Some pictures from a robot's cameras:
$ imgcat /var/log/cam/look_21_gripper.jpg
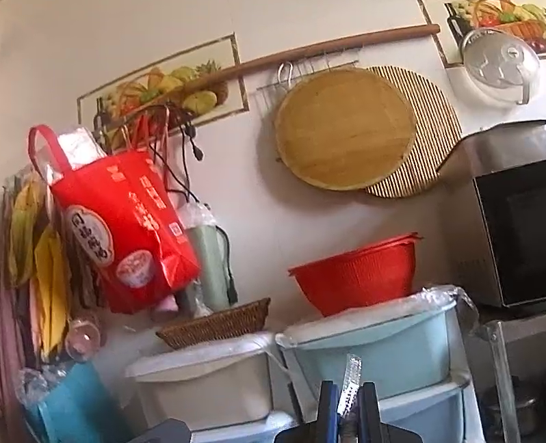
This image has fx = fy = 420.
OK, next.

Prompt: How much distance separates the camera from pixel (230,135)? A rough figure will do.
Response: 1196 mm

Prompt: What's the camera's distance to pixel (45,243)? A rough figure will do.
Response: 1177 mm

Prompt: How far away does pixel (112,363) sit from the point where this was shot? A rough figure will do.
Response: 1142 mm

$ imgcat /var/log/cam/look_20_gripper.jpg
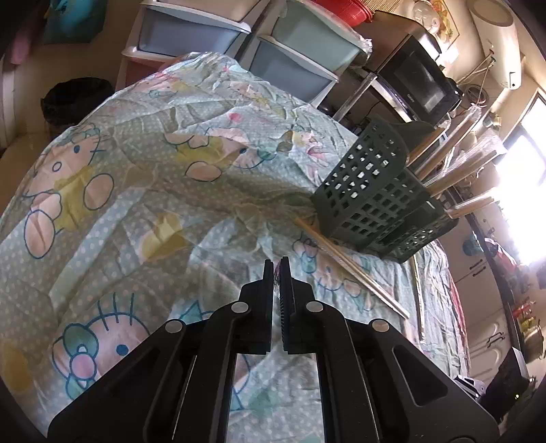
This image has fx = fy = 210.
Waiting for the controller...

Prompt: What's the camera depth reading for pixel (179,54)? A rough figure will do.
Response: 413 mm

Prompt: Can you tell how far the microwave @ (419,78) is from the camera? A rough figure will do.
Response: 542 mm

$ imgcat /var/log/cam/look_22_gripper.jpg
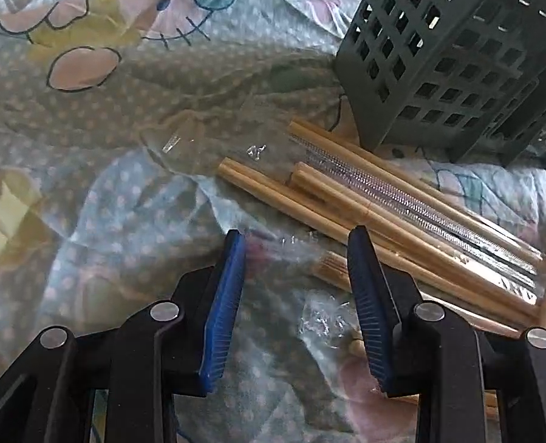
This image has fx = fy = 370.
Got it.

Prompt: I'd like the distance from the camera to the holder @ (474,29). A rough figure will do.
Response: 105 mm

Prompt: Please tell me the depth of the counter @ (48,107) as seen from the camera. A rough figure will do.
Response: 120 mm

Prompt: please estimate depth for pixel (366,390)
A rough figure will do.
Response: 114 mm

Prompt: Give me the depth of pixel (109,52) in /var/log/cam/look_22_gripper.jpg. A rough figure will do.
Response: 139 mm

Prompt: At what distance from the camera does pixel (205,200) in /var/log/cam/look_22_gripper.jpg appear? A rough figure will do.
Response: 126 mm

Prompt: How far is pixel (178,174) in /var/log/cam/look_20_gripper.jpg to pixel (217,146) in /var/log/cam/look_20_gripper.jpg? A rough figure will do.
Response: 59 mm

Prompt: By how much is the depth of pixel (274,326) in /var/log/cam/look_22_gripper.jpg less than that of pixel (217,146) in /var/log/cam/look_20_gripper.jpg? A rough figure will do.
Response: 82 mm

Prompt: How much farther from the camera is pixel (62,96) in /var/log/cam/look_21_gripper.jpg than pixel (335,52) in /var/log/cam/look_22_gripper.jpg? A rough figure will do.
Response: 1175 mm

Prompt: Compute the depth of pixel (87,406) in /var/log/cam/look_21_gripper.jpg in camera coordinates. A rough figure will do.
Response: 1009 mm

